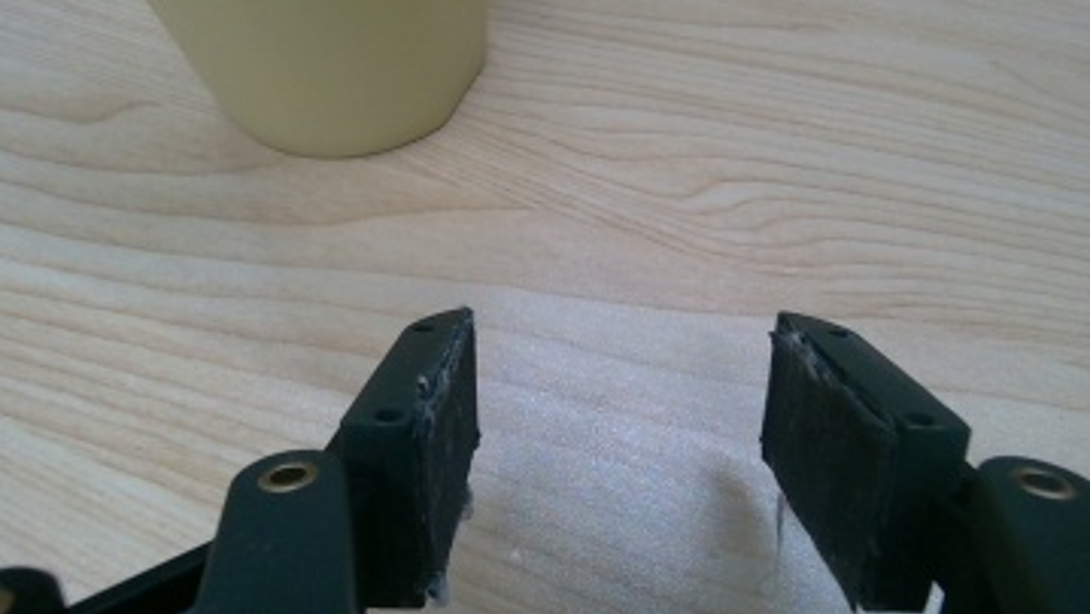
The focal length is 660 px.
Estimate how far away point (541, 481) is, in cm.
11.8
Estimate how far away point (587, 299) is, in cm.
13.9
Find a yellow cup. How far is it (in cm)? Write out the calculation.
Location: (335, 59)
Edges: (195, 66), (478, 66)
Size in pixels = 478 - 195 = 283 px
True size: about 6.4 cm
Depth = focal length * true size / size in pixels = 660 * 6.4 / 283 = 14.9 cm
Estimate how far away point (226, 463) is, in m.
0.121
